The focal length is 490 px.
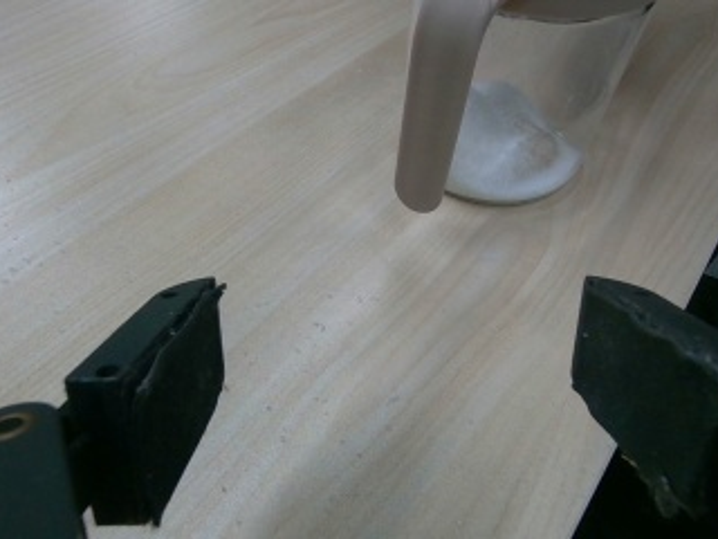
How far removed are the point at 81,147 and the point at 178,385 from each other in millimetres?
186

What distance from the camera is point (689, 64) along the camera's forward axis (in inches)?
10.60

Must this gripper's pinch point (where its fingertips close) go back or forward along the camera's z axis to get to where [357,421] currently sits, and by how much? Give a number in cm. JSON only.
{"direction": "forward", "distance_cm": 3.2}

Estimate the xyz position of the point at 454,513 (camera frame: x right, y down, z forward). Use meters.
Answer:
(0.026, 0.066, 0.131)

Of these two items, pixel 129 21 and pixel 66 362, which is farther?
pixel 129 21

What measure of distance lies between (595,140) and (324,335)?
16.3 cm

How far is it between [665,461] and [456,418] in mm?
78

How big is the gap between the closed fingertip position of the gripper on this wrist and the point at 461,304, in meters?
0.064

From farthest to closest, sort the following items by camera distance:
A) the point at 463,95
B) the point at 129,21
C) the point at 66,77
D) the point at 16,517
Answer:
the point at 129,21 → the point at 66,77 → the point at 463,95 → the point at 16,517

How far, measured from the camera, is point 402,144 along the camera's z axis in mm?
149

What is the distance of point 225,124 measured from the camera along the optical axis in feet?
0.753

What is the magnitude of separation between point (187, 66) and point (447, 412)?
0.221 meters

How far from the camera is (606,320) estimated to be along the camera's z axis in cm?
8.6

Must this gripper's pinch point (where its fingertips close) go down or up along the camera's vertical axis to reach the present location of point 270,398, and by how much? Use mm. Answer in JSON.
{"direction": "down", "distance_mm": 32}

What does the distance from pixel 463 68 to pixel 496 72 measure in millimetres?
39

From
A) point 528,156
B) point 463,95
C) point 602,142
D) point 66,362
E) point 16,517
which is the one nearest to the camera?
point 16,517

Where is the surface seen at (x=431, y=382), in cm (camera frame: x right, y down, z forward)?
(2.3, 3.6, 15.3)

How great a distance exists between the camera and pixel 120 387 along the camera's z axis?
61mm

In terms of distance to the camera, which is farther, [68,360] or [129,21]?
[129,21]

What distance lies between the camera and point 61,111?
0.233m

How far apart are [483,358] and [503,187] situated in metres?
0.072

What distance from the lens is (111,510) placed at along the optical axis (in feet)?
0.216

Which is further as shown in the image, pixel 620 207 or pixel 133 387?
pixel 620 207

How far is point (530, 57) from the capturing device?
14.8 cm

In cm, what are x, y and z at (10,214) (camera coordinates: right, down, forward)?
(-13.8, -2.2, 19.2)

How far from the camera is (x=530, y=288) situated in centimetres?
17.7

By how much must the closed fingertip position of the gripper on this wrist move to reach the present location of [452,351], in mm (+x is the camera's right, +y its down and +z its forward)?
(21, 19, 47)
